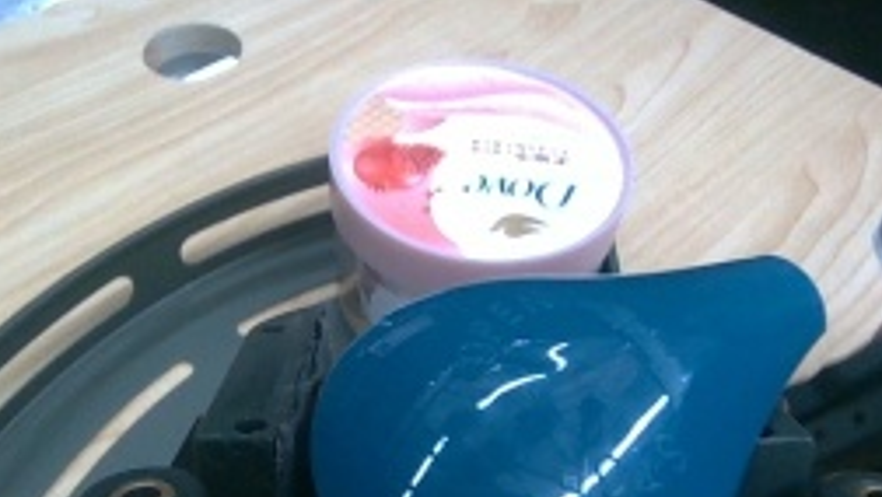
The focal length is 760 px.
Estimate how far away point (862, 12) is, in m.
1.09
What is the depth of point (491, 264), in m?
0.21
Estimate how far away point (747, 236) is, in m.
0.33
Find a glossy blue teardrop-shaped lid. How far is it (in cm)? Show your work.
Pixel: (544, 407)
Edge pixels: (317, 481), (753, 444)
Apparent size = √((753 - 317)² + (481 - 444)²) = 438 px
Physical size ≈ 4.5 cm
Depth = focal length × physical size / apparent size = 760 × 4.5 / 438 = 7.8 cm
